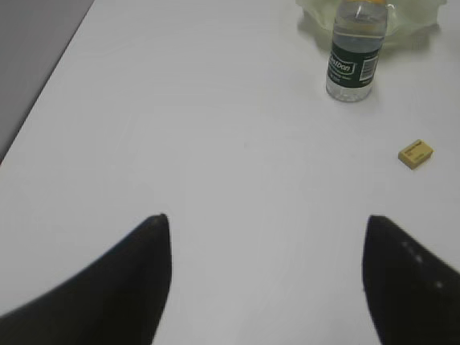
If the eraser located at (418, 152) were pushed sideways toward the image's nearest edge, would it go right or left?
right
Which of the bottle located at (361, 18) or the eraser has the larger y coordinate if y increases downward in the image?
the eraser
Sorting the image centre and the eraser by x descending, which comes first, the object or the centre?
the object
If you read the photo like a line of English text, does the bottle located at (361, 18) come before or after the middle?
after
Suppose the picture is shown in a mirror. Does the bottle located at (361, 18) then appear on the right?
no
